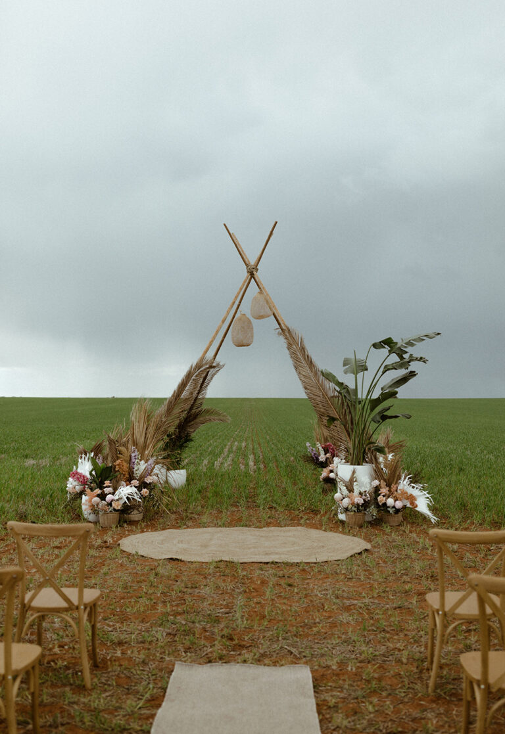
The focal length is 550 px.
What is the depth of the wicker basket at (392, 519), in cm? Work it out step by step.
Endpoints: (381, 518), (403, 520)
Physical span ≈ 34.7 cm
Apparent span = √((403 − 381)² + (520 − 518)²) = 22 px
Depth = focal length × physical span / apparent span = 550 × 34.7 / 22 = 867.5 cm
